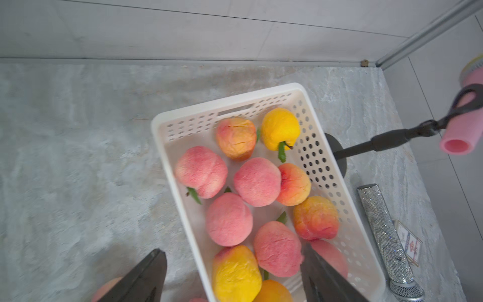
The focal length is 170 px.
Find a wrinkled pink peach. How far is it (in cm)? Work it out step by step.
Pixel: (200, 169)
Endpoints: (181, 155), (223, 186)
Apparent size = √((223 - 181)² + (186 - 155)²) = 52 px
Physical size ≈ 6.8 cm
Depth = focal length × physical size / apparent size = 170 × 6.8 / 52 = 22.2 cm
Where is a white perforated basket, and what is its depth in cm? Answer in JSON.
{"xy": [183, 128], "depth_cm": 24.4}
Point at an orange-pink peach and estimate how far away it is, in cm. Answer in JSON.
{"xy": [316, 217], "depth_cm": 26.5}
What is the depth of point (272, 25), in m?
0.329
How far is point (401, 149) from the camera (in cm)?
45.8
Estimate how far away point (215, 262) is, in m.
0.226
